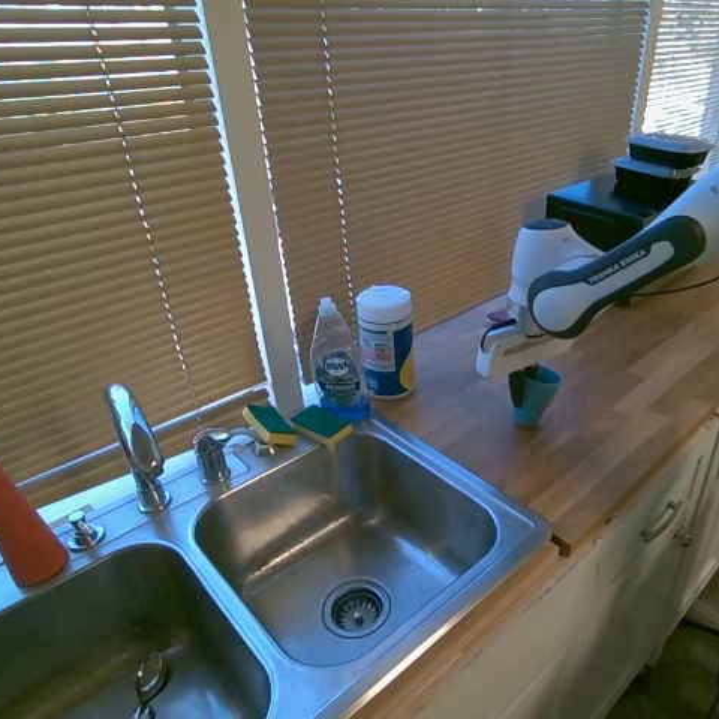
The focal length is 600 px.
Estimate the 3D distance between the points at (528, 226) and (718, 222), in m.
0.284
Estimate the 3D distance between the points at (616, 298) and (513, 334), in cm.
22.6
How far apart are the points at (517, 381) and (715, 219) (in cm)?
43.8
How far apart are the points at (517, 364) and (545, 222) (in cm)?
24.1
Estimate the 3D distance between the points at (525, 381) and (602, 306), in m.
0.294
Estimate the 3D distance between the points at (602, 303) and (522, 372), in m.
0.279
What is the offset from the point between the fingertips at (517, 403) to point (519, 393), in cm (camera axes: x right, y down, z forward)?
-0.2, -2.1, -3.3
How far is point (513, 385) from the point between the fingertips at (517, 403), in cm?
4.7
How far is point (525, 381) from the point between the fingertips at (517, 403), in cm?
5.9
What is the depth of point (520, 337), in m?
0.988
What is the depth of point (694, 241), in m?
0.717
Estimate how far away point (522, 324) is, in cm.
97.1
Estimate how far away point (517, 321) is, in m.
0.973
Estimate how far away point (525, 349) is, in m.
1.011
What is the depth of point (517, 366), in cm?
101.9
